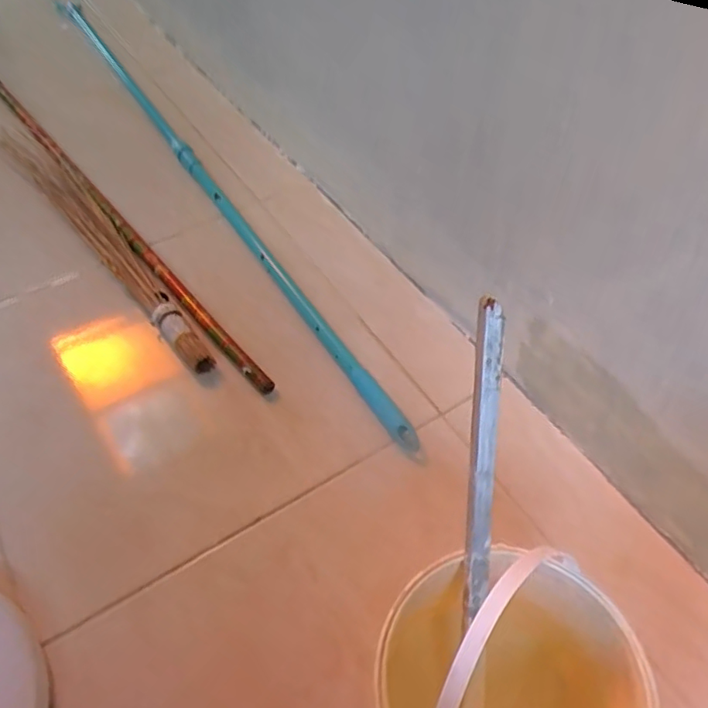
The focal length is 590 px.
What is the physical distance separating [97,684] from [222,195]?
2.325ft

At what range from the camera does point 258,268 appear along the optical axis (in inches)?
33.80

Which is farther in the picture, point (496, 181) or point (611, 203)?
point (496, 181)

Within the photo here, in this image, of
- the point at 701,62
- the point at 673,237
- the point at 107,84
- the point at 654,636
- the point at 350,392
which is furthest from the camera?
the point at 107,84

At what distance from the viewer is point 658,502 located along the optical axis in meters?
0.622

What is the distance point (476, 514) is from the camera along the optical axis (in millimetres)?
412

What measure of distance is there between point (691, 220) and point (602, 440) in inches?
11.21

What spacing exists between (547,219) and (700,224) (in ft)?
0.519

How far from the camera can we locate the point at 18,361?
38.81 inches

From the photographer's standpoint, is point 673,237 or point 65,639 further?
point 65,639

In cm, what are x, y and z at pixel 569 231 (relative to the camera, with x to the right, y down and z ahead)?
(20.0, -11.3, 54.8)

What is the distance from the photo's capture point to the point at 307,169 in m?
1.047

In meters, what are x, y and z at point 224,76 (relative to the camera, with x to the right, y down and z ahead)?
(-0.269, -0.573, 1.258)

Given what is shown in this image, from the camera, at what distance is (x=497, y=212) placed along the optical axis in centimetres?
64.4

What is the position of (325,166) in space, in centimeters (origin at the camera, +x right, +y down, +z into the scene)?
(-4.8, -31.8, 102.2)

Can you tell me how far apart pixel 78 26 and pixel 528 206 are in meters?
1.331

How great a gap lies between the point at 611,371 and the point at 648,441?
0.083 m

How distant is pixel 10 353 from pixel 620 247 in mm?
915

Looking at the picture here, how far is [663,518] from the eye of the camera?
0.626 metres

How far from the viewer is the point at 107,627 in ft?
1.958

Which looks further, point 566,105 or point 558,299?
point 558,299

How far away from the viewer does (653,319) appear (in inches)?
20.23

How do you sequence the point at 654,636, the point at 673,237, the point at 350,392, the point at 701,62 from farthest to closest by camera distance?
the point at 350,392, the point at 654,636, the point at 673,237, the point at 701,62
